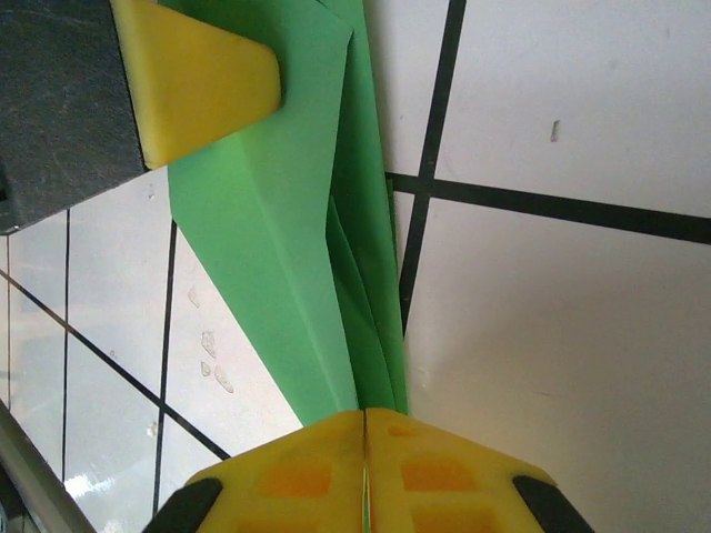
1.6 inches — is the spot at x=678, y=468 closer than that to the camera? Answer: No
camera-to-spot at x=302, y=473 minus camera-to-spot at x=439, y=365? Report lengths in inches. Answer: -1.1 inches
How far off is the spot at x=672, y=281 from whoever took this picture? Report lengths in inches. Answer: 2.8 inches
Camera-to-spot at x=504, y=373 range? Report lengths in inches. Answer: 3.5 inches
